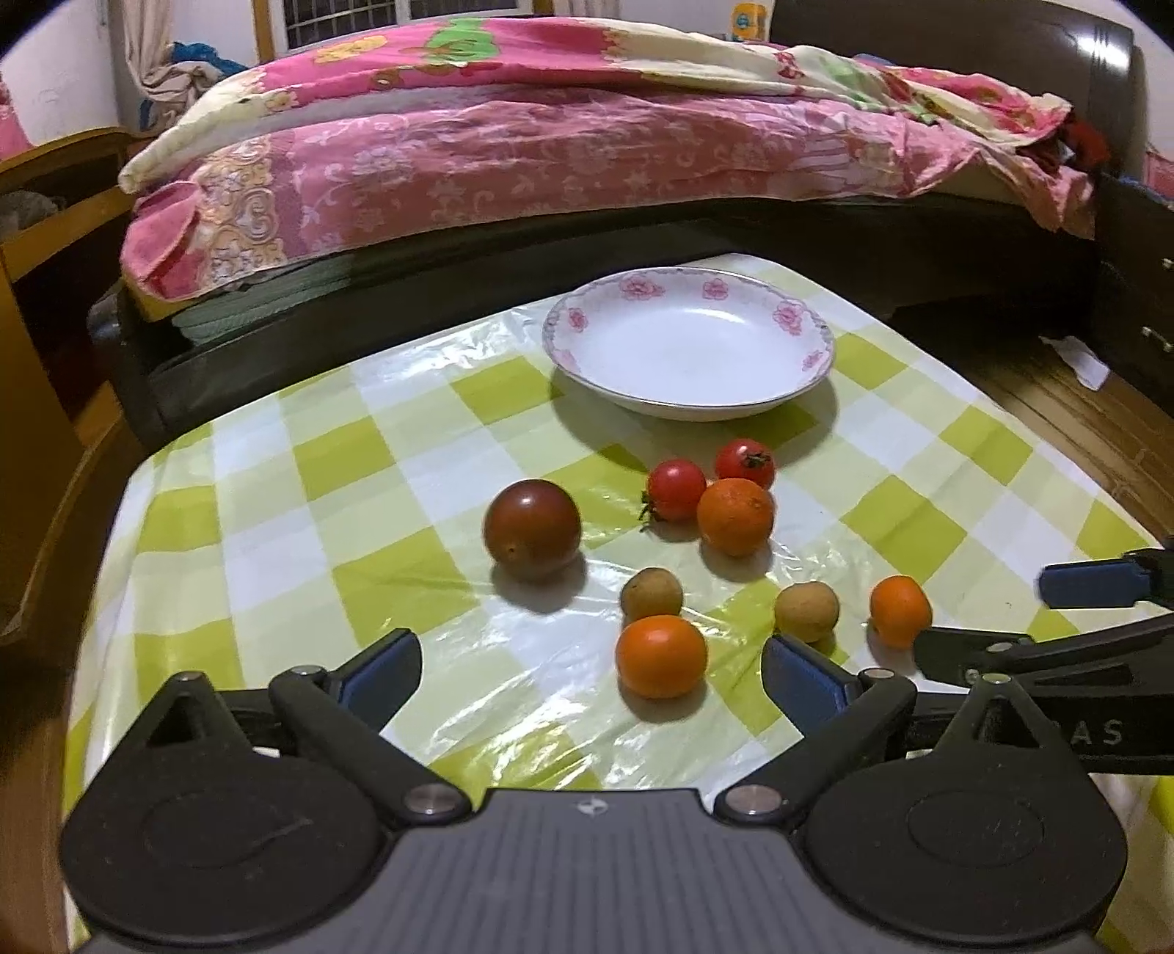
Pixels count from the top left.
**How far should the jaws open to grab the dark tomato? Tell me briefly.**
Around 4.1 centimeters, I'd say.

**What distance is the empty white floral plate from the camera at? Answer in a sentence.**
Its depth is about 35.6 centimeters.

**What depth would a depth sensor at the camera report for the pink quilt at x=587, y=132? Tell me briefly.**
About 35.7 centimeters from the camera.

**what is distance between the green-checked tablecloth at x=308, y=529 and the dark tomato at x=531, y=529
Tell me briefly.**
Looks like 13.0 centimeters.

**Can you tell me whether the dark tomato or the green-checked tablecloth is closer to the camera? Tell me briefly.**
Looks like the dark tomato.

